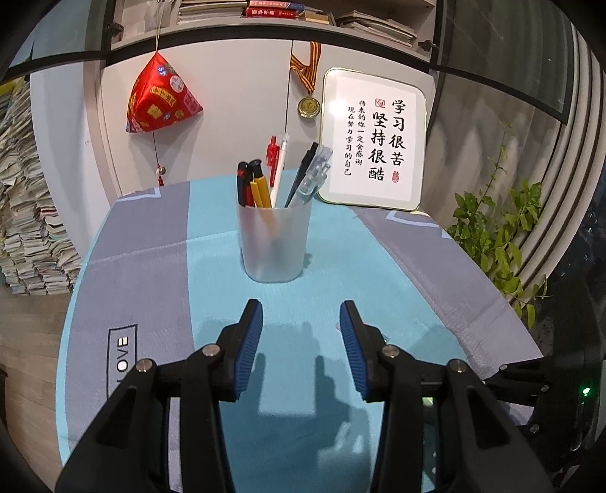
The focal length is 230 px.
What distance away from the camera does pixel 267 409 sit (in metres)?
0.147

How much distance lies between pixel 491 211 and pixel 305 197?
73.8 cm

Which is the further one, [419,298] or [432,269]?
[432,269]

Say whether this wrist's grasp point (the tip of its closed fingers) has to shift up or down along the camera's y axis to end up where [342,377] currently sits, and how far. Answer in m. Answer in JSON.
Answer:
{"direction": "down", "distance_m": 0.075}

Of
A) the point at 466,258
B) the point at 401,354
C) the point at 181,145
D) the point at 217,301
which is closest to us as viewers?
the point at 401,354

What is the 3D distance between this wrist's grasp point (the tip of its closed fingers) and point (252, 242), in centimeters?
9.7

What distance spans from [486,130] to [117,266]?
0.987m

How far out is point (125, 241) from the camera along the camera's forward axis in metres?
0.262

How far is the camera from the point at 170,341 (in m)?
0.177

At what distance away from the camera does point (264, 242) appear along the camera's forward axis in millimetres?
205

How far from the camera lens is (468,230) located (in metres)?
0.475

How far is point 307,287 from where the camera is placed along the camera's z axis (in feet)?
0.803

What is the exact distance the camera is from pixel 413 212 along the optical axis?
385mm

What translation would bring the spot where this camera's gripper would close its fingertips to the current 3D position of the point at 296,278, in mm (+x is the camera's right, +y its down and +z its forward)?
(-8, -1, 122)

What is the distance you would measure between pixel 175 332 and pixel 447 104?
1.011 meters

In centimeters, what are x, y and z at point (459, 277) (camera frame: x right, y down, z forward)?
(21.8, 4.2, 27.2)

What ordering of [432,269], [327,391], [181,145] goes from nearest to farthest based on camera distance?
[327,391], [432,269], [181,145]

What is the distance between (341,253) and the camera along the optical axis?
0.288 metres

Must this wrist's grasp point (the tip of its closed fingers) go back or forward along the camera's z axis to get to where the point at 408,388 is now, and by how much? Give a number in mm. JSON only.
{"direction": "back", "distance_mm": 77}

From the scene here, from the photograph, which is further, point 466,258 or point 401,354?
point 466,258

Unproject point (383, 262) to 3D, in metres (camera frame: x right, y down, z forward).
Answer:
(0.100, 0.019, 0.283)

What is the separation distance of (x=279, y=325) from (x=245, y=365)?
13.3 centimetres

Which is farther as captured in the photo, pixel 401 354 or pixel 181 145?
pixel 181 145

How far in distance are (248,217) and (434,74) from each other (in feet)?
2.843

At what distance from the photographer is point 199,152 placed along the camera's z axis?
1.808 feet

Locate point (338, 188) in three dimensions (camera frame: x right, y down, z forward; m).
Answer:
(0.054, -0.096, 0.364)

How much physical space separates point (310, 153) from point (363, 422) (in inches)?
8.98
